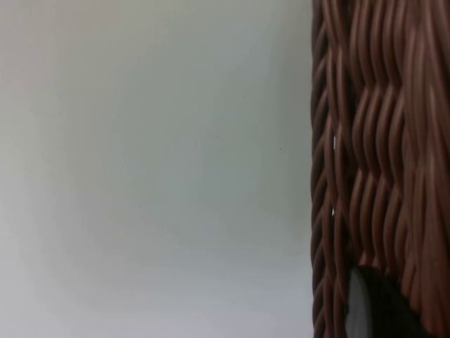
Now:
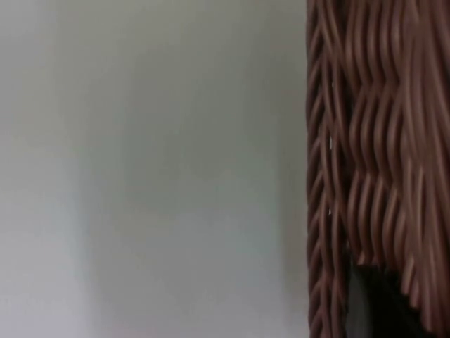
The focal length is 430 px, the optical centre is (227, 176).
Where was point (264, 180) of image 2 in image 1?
[311, 145]
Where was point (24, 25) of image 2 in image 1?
[212, 29]
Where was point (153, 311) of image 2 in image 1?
[238, 196]
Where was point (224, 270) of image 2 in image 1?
[280, 189]
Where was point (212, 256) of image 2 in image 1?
[275, 178]
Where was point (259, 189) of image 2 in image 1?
[307, 149]
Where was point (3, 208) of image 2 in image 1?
[183, 110]
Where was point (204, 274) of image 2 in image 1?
[268, 187]
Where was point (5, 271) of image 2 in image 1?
[176, 141]
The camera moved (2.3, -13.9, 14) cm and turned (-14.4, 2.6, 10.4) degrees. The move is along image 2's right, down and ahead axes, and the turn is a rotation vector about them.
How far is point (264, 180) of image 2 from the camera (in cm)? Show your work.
Same point in image 1: (311, 145)
Lens distortion: small
With the camera's turn undone = (311, 145) rotated by (14.4, -2.6, -10.4) degrees = (278, 19)
Disparity in y = 19 - 180 = -161 px
Pixels from centre = 19 - 176 = -157 px
Depth = (focal length · move down - pixels from centre · move ahead) / disparity = (430 · (-13.9) - (-157) · 14) / (-161) = (-5977 - (-2198)) / (-161) = -3779 / (-161) = 23.5 cm
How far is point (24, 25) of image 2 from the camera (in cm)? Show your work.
Same point in image 1: (212, 29)
Lens distortion: small
With the camera's turn undone = (212, 29) rotated by (14.4, -2.6, -10.4) degrees = (149, -98)
Disparity in x = 149 - 24 = 125 px
Pixels from centre = 149 - 227 = -78 px
Depth = (focal length · move right - pixels from centre · move ahead) / disparity = (430 · 2.3 - (-78) · 14) / 125 = (989 - (-1092)) / 125 = 2081 / 125 = 16.6 cm
